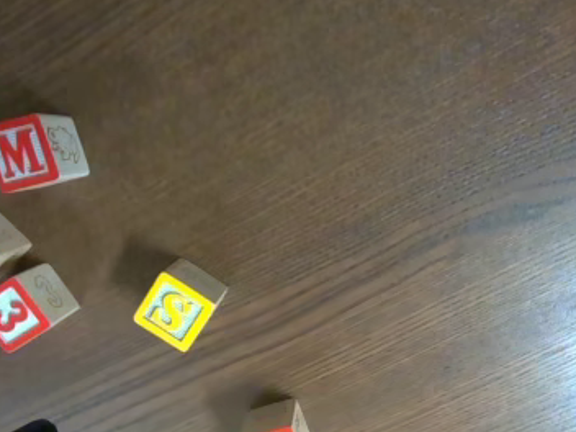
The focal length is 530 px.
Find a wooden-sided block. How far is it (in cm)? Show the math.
Pixel: (185, 295)
Endpoints: (159, 336), (201, 270)
Size in the image = √((201 - 159)² + (336 - 270)²) = 78 px
Actual size ≈ 3.9 cm
Depth = focal length × actual size / size in the image = 530 × 3.9 / 78 = 26.5 cm
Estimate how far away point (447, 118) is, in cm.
26.2
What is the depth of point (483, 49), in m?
0.254
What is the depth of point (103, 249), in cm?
28.2
